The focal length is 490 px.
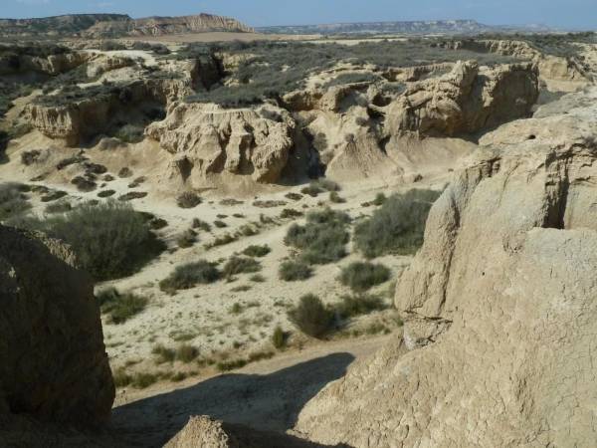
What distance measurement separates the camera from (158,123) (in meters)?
22.7

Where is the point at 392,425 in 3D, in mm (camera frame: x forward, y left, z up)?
(5000, -958, -2053)

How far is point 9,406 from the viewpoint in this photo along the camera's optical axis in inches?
193

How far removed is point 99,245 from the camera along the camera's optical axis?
1462 centimetres

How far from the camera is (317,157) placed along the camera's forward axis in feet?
73.6

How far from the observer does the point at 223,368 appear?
9.43 meters

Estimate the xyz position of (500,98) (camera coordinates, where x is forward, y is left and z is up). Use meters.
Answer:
(24.16, -9.97, 6.20)

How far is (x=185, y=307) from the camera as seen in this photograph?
1191cm

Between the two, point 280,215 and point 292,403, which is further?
point 280,215

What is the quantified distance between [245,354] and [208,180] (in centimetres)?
1195

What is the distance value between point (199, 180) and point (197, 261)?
7.03m

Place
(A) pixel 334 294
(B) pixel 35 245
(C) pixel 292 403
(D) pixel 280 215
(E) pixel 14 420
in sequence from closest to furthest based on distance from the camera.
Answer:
1. (E) pixel 14 420
2. (B) pixel 35 245
3. (C) pixel 292 403
4. (A) pixel 334 294
5. (D) pixel 280 215

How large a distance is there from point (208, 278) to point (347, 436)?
857cm

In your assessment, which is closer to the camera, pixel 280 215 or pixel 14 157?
pixel 280 215

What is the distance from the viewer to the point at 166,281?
13.2 m

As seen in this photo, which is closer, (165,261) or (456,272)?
(456,272)

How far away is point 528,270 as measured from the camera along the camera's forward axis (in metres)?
4.66

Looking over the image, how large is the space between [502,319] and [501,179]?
1.58 m

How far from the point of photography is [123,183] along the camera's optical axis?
2191 cm

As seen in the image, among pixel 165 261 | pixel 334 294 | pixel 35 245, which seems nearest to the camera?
pixel 35 245

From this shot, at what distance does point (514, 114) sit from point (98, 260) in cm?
2090

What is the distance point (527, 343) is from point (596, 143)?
213cm

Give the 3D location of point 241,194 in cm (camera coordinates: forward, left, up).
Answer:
(2023, 236, 121)
